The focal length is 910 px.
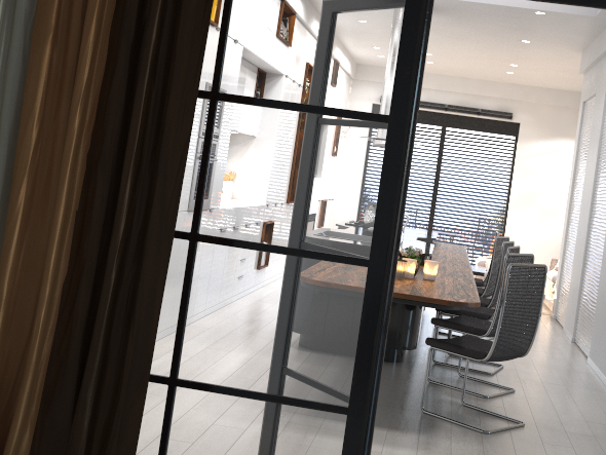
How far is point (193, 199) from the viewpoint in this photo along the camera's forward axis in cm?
332

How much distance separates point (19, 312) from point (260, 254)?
0.82 metres

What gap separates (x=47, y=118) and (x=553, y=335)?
772cm

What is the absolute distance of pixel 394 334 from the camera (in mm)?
6988

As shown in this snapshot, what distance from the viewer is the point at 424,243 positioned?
320 inches

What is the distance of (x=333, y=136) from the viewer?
323 centimetres

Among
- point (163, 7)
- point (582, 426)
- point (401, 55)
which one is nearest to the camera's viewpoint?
point (163, 7)

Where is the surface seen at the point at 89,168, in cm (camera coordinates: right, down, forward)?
(-70, -20, 306)

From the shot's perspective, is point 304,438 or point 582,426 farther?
point 582,426

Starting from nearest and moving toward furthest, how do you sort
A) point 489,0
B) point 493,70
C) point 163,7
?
point 163,7 < point 489,0 < point 493,70

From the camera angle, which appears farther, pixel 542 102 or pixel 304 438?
pixel 542 102

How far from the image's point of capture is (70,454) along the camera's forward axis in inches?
118

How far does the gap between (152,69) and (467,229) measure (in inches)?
526

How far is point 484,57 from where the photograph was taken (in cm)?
1274

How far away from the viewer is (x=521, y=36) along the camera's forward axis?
1068 cm

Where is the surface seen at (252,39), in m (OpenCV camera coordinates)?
(-0.18, -0.68, 3.26)

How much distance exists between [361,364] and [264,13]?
129 cm

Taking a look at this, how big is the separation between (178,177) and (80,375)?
0.73 metres

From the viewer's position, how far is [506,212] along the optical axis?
15536mm

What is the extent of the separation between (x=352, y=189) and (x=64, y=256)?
999mm

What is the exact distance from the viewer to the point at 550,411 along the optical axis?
6.21 meters

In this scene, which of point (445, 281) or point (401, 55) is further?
point (445, 281)

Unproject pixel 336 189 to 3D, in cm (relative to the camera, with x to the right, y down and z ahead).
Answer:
(12, -14, 323)
